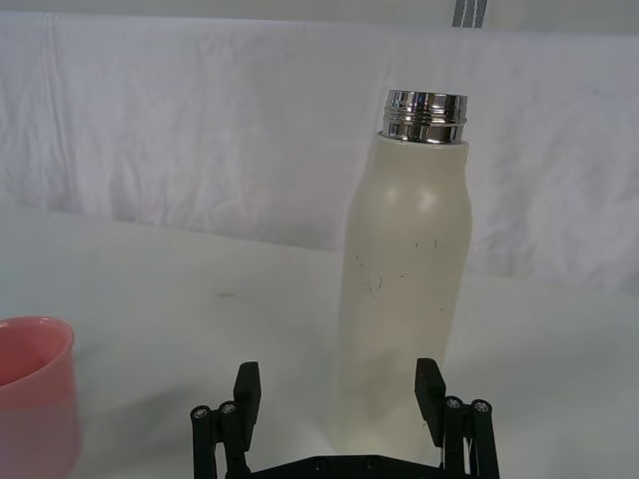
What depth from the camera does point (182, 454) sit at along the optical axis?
252 mm

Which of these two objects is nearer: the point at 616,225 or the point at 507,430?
the point at 507,430

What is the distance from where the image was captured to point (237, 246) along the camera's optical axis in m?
0.59

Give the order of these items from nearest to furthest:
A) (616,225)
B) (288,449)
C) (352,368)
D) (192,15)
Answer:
(352,368) < (288,449) < (616,225) < (192,15)

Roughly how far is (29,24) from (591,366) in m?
0.88

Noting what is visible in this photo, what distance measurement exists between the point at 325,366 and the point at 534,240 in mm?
406

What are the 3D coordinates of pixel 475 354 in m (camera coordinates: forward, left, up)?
(0.373, -0.146, -0.104)

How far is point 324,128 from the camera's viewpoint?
0.57m

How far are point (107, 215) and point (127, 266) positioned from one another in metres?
0.26

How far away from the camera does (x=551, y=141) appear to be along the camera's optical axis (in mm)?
527

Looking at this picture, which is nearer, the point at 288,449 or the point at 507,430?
the point at 288,449

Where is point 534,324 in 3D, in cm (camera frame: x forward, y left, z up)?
(43.1, -23.4, -8.7)

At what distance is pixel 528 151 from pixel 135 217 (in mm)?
644

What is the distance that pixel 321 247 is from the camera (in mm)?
642

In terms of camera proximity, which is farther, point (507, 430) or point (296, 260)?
point (296, 260)

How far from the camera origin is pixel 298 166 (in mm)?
602

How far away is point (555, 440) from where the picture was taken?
0.28 metres

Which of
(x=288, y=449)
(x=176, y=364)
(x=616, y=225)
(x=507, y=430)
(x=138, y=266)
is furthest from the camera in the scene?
(x=616, y=225)

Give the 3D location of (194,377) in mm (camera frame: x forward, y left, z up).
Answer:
(321, 105, -108)

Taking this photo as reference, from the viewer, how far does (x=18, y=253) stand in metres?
0.52

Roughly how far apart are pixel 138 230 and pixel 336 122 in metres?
0.36

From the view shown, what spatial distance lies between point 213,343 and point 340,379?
0.543 ft

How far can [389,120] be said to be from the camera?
0.615 feet
